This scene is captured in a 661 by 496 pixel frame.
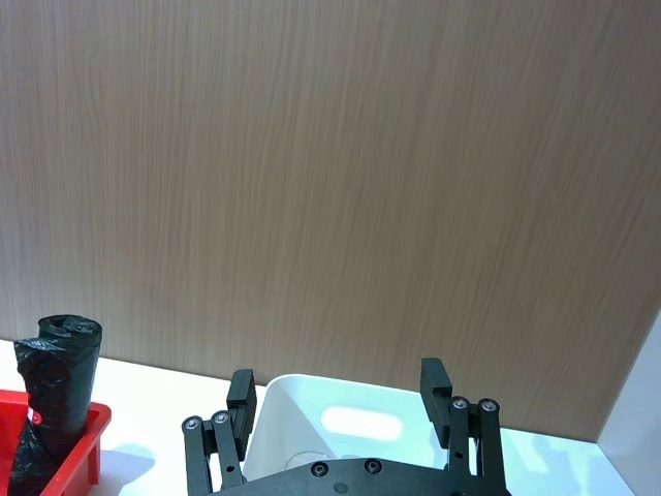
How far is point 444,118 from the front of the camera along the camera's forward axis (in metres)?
0.398

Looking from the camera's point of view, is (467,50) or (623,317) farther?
(623,317)

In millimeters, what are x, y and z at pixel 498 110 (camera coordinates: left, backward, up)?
(-164, -389, 134)

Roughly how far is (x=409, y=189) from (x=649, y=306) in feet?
0.956

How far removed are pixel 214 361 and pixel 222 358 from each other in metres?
0.013

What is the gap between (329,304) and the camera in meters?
0.481

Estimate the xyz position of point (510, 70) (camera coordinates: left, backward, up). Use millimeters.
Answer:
(-170, -377, 166)

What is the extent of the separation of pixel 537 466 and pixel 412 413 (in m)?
0.214

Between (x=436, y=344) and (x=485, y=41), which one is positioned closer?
(x=485, y=41)

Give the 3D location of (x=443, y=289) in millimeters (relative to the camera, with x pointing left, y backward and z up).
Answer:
(-130, -459, -46)

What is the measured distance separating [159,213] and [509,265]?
39.4 cm

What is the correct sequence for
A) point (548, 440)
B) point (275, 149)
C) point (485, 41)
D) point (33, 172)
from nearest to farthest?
point (485, 41) → point (275, 149) → point (33, 172) → point (548, 440)

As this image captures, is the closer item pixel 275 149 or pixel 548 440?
pixel 275 149

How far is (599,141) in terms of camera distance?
388 mm

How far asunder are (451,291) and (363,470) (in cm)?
38.1

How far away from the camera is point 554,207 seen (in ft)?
1.359

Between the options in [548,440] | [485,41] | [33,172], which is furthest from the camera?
[548,440]

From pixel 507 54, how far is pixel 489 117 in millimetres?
57

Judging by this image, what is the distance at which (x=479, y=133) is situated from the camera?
1.308 ft

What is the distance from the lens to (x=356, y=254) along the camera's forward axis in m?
0.456

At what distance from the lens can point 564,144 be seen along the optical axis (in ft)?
1.288

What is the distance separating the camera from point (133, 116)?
1.411ft

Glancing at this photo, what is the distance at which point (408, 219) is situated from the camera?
43.6 centimetres
